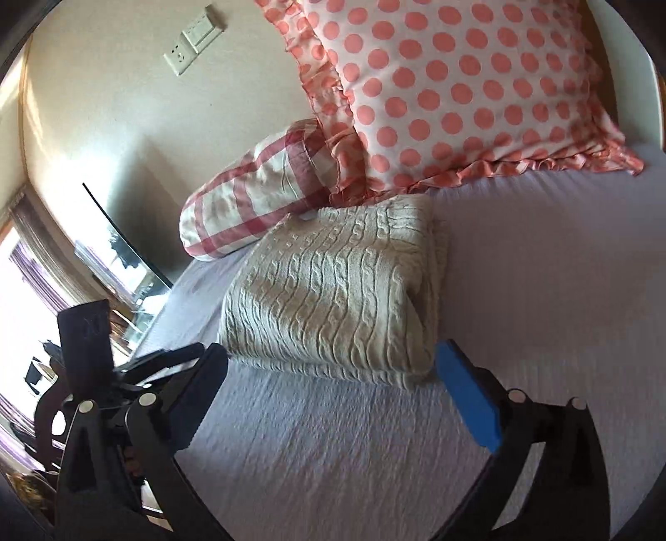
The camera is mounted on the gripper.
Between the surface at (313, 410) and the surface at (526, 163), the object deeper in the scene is the surface at (526, 163).
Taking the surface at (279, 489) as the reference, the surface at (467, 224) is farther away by eleven centimetres.
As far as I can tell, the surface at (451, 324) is eighteen centimetres from the camera.
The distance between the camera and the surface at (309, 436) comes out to seventeen centimetres.
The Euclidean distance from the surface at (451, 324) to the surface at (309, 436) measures fourteen centimetres.
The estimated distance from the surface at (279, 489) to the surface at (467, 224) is thirty-one centimetres.
